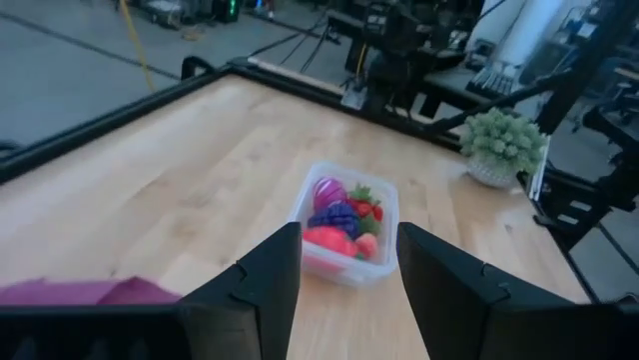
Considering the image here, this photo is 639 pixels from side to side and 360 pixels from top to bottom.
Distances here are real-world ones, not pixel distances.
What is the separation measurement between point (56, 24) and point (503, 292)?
13.185 feet

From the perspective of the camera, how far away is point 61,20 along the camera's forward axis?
299.5cm

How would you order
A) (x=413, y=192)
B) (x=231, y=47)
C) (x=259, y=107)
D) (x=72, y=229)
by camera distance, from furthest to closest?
(x=231, y=47), (x=259, y=107), (x=413, y=192), (x=72, y=229)

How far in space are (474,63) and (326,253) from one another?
1356 mm

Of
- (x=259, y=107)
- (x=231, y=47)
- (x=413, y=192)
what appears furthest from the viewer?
(x=231, y=47)

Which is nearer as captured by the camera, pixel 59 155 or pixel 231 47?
pixel 59 155

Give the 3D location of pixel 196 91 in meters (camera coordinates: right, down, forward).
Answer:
(-0.255, -0.186, 0.651)

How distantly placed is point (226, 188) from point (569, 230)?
823mm

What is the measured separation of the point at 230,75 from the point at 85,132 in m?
0.41

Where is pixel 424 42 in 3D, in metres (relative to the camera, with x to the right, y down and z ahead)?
(0.178, -0.244, 0.558)

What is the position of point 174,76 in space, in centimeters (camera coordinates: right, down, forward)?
(-119.2, -86.0, 258.8)

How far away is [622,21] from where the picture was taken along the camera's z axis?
567mm

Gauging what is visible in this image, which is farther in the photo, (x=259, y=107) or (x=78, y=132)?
(x=259, y=107)

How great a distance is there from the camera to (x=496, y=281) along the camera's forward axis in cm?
6.5

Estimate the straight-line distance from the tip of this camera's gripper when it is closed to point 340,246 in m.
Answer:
0.23

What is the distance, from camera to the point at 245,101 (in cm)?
67.4

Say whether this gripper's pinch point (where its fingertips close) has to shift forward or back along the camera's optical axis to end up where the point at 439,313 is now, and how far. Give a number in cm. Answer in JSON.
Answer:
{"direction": "back", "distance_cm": 3.2}

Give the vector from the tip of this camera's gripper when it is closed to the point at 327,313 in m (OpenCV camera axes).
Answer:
(-0.004, 0.109, 0.209)

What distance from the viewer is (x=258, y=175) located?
47.6 centimetres

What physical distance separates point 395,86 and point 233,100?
0.37m

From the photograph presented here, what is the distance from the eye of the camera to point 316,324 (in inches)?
12.06

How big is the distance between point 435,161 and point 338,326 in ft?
1.53

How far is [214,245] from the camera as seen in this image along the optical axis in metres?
0.35

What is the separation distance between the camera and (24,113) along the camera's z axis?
176.9cm

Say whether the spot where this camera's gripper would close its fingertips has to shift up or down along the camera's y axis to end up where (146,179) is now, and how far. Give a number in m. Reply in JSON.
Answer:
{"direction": "up", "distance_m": 0.024}

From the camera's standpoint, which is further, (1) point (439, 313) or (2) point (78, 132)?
(2) point (78, 132)

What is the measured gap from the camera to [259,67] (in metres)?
0.82
